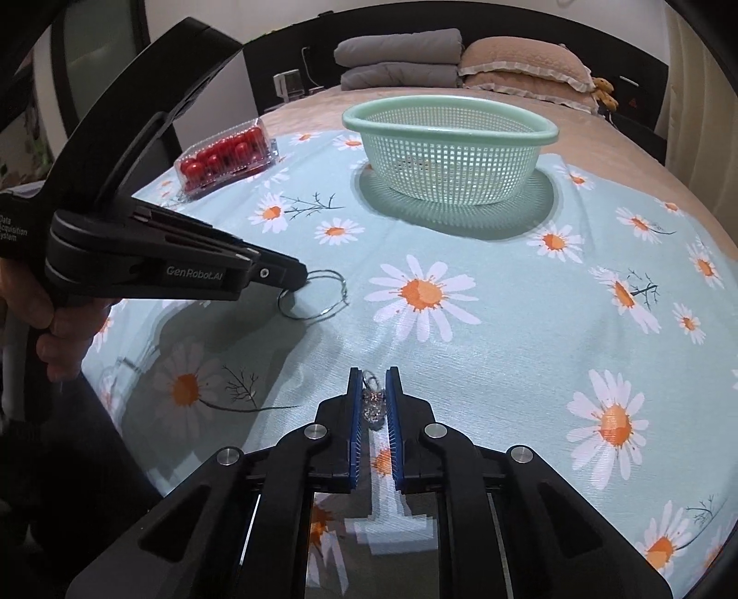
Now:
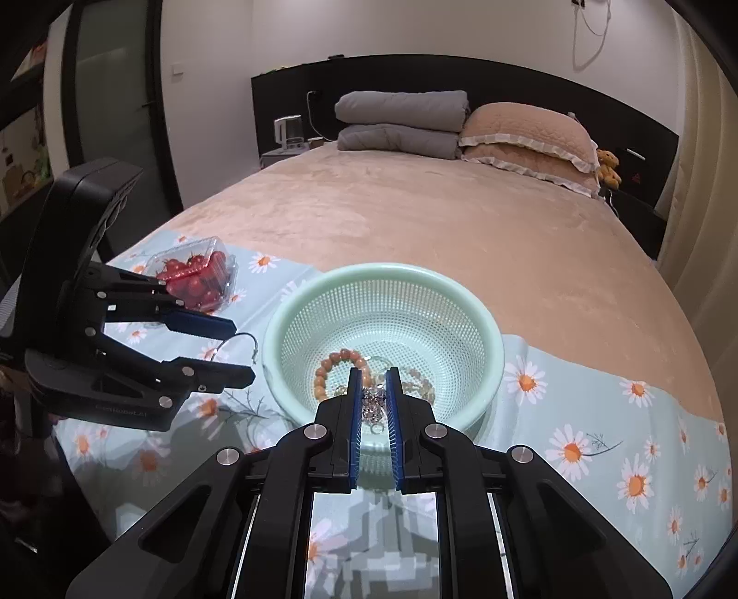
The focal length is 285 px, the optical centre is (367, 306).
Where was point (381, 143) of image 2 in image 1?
[384, 80]
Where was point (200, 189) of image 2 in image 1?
hidden
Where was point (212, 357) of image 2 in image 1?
[270, 184]
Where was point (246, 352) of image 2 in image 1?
[307, 174]
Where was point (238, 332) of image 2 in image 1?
[294, 167]
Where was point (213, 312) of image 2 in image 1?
[261, 171]
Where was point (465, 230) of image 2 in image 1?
hidden
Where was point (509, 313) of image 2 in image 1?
[542, 149]
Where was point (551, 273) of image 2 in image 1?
[568, 138]
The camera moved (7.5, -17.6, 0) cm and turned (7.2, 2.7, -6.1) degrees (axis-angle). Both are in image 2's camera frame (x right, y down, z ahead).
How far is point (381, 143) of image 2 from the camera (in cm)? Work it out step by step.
Same point in image 1: (384, 80)
Lens distortion: too large to triangulate
Estimated depth ≈ 119.9 cm
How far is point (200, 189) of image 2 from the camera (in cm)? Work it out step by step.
Same point in image 1: hidden, so can't triangulate
Estimated depth ≈ 167.2 cm
